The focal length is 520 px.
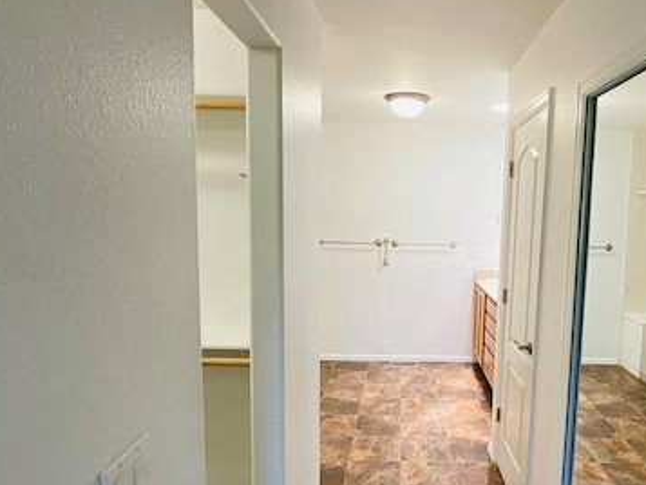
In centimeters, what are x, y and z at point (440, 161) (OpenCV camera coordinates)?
(115, -77, 489)

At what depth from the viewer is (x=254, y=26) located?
4.88 feet

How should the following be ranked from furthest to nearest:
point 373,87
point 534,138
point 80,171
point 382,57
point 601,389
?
point 373,87
point 382,57
point 534,138
point 601,389
point 80,171

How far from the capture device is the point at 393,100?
3.71 meters

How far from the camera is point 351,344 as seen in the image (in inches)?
202

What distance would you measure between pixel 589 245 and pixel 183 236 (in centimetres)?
136

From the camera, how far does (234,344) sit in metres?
2.40

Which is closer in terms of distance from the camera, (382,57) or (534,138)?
(534,138)

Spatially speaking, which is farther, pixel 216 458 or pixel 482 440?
pixel 482 440

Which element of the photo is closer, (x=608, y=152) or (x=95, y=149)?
(x=95, y=149)

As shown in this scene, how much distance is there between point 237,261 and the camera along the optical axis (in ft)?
8.68

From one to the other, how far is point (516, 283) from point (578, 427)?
1041 millimetres

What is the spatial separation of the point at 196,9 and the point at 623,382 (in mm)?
2197

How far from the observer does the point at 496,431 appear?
2.99 m

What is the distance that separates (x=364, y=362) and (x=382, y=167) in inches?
75.3

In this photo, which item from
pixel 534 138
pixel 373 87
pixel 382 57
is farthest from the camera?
pixel 373 87

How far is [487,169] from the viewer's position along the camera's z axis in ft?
15.8

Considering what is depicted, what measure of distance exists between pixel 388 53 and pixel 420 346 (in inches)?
122

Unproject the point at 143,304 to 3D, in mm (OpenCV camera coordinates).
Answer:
(-279, 103, 894)

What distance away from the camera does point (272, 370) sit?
5.86 feet

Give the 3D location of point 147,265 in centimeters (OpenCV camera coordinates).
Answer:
(-28, 4, 90)

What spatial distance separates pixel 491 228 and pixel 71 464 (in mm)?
4580

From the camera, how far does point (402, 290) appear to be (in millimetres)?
5025
